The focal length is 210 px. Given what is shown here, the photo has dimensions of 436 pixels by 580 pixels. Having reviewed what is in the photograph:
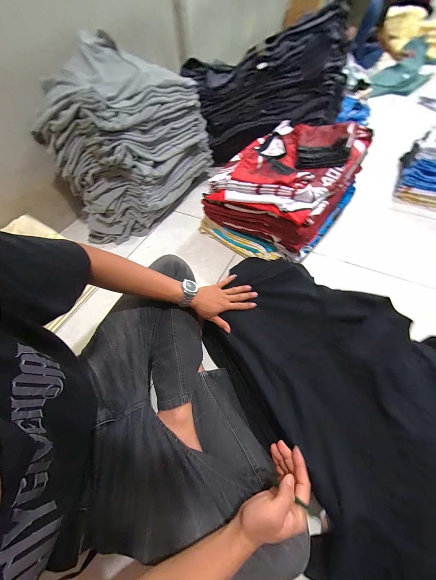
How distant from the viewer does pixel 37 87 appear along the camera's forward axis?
0.640m

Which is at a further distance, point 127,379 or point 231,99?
point 231,99

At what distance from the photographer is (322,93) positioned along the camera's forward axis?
0.899 metres

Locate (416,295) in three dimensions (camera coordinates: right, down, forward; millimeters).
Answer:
(636, 20, 697)

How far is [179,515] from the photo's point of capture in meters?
0.344

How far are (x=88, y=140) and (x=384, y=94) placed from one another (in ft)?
6.038

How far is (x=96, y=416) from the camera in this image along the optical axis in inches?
15.96

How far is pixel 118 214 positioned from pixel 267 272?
0.629 metres

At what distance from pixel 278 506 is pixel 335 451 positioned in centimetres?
22.4

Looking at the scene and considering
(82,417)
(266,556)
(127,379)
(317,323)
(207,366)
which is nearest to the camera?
(266,556)

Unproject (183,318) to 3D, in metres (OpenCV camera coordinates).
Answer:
(-0.090, 0.076, 0.547)

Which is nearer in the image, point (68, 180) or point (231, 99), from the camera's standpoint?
point (68, 180)

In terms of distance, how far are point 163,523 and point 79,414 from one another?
24.2 centimetres

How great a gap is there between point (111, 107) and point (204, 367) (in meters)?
0.787

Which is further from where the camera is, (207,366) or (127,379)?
(207,366)

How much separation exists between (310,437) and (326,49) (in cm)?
123.4

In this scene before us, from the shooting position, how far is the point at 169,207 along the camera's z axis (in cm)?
98.6

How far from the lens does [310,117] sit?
0.964 meters

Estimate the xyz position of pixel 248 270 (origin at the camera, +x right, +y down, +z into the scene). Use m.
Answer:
(0.089, -0.055, 0.634)

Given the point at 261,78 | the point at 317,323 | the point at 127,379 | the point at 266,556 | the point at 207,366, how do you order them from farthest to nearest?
1. the point at 261,78
2. the point at 207,366
3. the point at 317,323
4. the point at 127,379
5. the point at 266,556

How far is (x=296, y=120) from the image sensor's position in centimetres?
95.5

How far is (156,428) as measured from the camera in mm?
421

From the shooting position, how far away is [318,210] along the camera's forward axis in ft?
2.193
